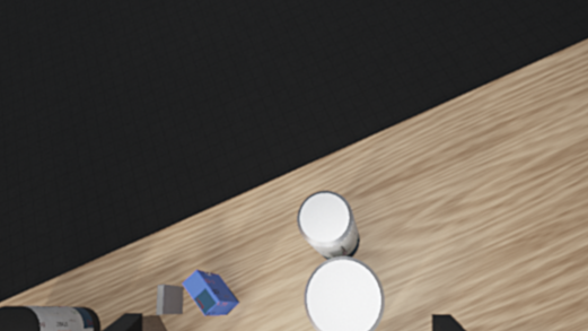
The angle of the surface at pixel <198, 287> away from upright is 90°.
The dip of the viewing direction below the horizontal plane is 67°.
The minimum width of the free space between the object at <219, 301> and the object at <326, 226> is 113 mm.
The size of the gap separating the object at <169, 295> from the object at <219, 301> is 29 mm.
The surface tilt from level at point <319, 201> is 1°.
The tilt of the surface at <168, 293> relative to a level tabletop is 89°.
